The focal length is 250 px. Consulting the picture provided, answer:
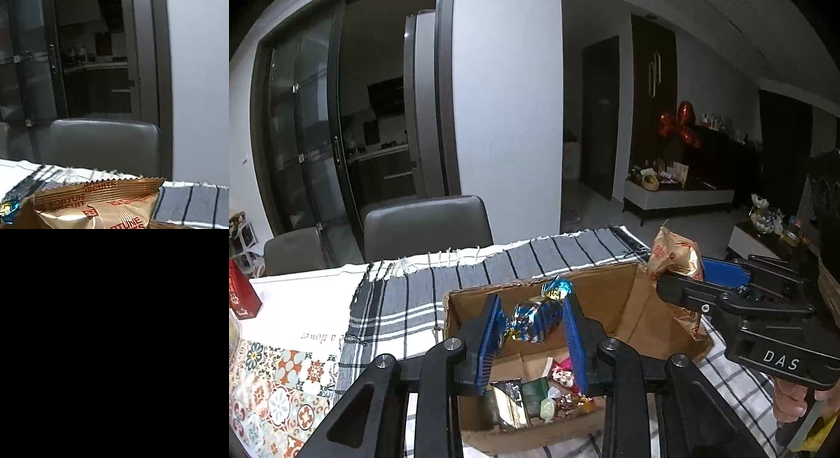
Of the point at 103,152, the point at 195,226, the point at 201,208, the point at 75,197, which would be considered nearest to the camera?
the point at 75,197

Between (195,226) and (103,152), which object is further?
(103,152)

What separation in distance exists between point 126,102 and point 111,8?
143.8 cm

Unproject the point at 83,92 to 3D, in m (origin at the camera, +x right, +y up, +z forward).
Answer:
(-0.465, 0.346, 3.743)

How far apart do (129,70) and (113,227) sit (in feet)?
5.175

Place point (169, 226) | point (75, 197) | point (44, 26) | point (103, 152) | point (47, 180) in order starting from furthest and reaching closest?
point (44, 26)
point (103, 152)
point (47, 180)
point (169, 226)
point (75, 197)

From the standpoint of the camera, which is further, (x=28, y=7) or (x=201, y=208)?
(x=28, y=7)

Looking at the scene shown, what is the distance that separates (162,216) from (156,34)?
1.009 metres

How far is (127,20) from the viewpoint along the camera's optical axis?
1.541 meters

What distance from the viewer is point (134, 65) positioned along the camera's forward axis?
1.609 metres

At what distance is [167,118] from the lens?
1.352 m

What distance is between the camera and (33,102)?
1.838 metres

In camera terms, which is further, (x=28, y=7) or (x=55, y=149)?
(x=28, y=7)

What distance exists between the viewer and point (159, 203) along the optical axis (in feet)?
1.626

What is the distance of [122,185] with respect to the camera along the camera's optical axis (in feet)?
0.387

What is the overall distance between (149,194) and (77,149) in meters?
0.626

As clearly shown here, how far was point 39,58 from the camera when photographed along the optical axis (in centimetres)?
168.9

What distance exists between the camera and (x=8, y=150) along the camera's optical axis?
32.59 inches

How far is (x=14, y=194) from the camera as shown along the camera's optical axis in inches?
22.79

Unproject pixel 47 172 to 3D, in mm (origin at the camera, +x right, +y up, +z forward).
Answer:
(-190, -158, 679)

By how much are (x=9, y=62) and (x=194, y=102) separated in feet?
4.519

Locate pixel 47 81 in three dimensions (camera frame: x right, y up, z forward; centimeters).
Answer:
(-46.8, 25.0, 172.7)

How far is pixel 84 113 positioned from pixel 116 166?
10.152ft
